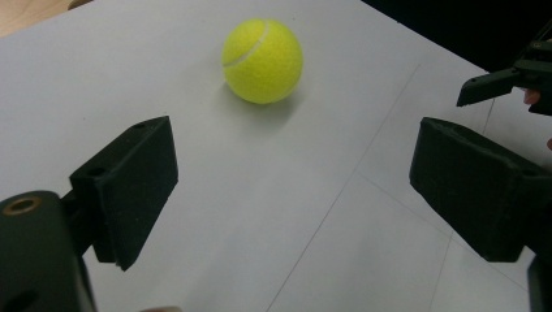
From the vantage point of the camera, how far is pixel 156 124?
8.8 centimetres

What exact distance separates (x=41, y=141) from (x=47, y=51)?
0.093 metres

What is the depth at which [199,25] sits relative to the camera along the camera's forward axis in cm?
28.9

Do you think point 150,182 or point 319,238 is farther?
point 319,238

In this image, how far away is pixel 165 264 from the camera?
169 millimetres

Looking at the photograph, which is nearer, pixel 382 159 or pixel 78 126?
pixel 78 126

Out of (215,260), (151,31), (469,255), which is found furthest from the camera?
(151,31)

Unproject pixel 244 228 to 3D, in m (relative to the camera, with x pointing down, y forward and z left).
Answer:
(0.049, 0.191, 0.021)

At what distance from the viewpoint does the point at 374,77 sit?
305mm

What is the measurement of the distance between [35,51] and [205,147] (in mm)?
166

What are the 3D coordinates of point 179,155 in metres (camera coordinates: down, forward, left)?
(0.000, 0.209, 0.071)

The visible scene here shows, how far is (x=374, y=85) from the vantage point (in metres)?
0.299

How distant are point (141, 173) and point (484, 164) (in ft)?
0.294

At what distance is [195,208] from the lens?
0.191 m

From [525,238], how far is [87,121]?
247 mm

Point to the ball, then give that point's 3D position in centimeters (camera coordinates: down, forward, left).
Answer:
(262, 60), at (-6.8, 20.2, 0.9)

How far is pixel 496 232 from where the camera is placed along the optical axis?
6.8 centimetres

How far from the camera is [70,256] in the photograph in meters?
0.050
